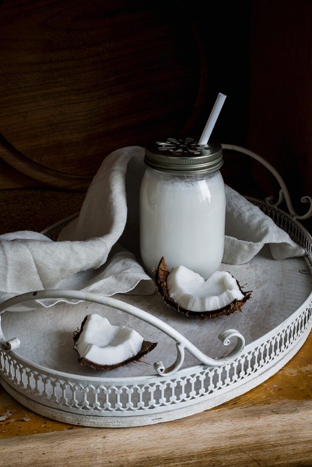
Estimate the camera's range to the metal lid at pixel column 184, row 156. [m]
0.731 m

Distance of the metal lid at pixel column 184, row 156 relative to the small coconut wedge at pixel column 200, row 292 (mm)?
127 mm

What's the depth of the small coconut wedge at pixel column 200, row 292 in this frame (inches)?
29.5 in

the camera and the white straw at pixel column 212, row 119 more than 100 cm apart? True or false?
false

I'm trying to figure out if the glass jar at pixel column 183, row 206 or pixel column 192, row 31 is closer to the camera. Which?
the glass jar at pixel column 183, row 206

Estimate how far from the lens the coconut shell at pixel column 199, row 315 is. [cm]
73.3 cm

